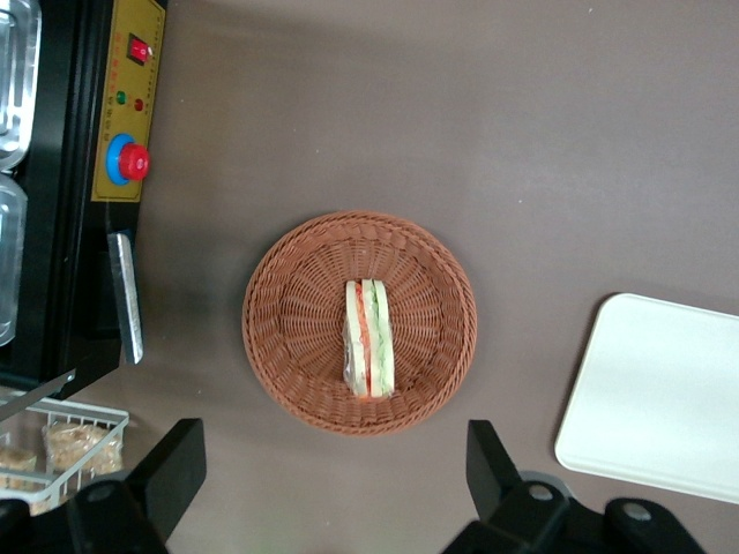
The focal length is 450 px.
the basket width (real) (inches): 11.5
